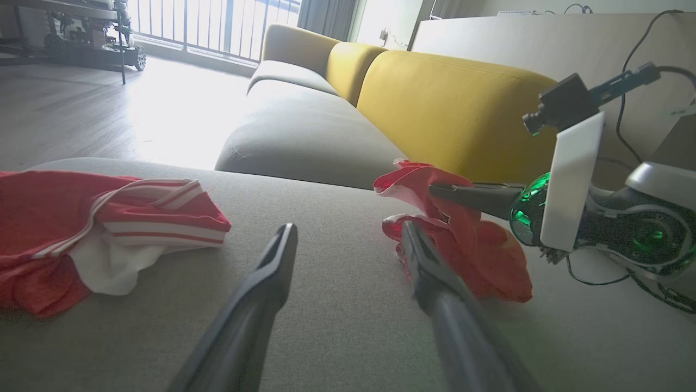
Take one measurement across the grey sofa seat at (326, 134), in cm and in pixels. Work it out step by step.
Physical size ≈ 49.6 cm
Endpoints: (238, 124), (392, 143)
Size in pixels = √((392 - 238)² + (143 - 124)²) = 155 px
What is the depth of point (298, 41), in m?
2.498
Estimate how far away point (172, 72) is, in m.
2.517
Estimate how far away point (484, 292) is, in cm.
29.4
